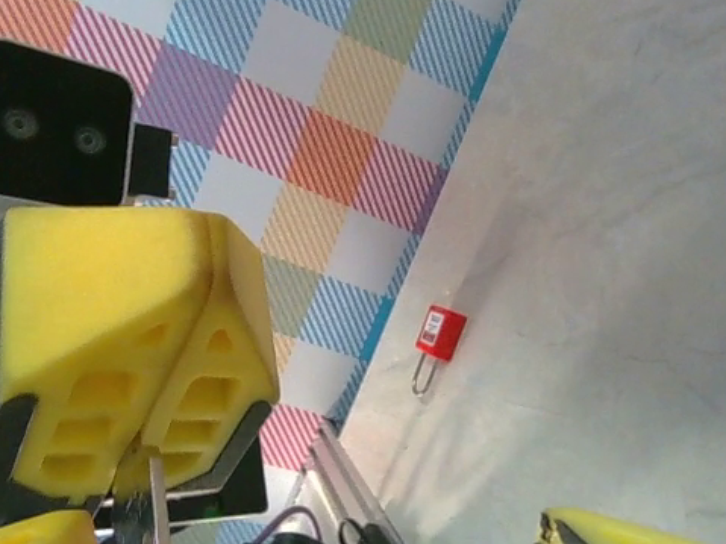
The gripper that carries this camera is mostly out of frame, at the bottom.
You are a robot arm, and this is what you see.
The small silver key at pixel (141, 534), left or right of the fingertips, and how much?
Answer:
Left 0.033 m
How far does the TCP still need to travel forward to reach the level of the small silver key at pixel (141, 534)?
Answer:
0.015 m
